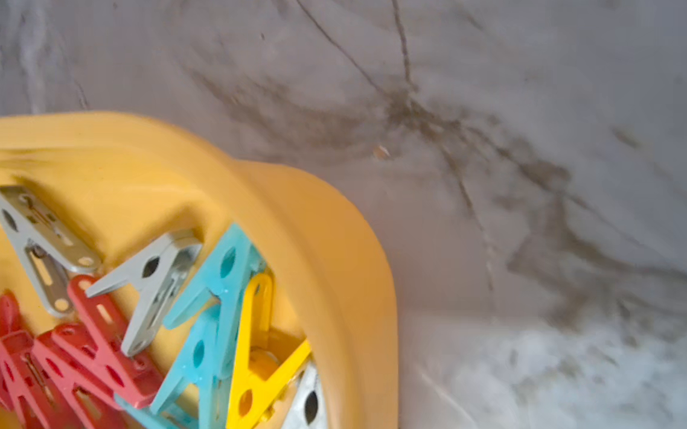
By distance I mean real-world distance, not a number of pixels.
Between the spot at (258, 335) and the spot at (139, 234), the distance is 6.6 cm.
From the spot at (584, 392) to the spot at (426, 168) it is 7.8 cm.
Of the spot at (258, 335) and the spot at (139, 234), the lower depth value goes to the spot at (258, 335).
